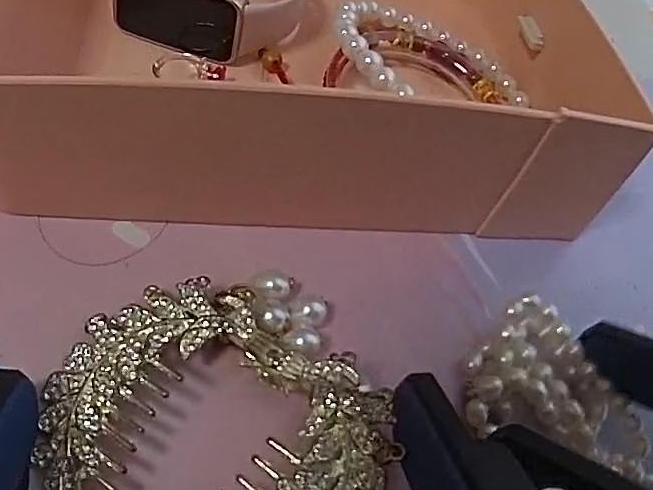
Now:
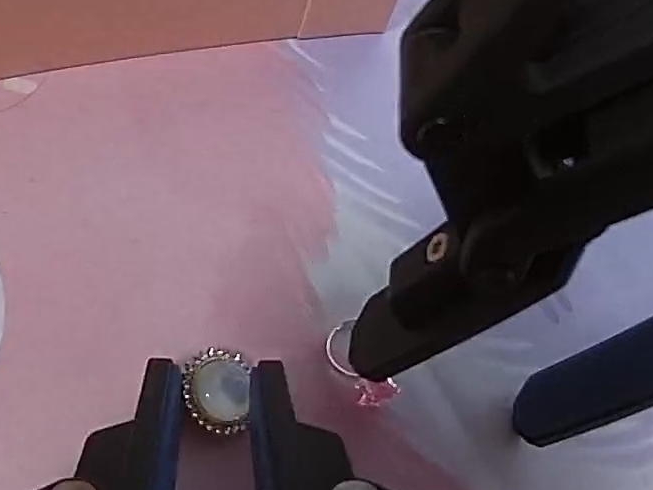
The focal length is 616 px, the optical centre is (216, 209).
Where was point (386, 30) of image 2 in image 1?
[577, 238]
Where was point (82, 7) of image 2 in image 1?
[219, 165]
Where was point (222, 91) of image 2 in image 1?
[369, 296]
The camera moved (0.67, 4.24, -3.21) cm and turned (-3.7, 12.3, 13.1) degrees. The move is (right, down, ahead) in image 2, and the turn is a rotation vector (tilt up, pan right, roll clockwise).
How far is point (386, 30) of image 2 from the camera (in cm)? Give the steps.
Match in image 1: (577, 238)
Lens distortion: too large to triangulate
Depth by eye ≈ 21.3 cm
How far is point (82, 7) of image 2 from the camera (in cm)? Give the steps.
Match in image 1: (219, 165)
Lens distortion: too large to triangulate
Depth by eye ≈ 16.6 cm
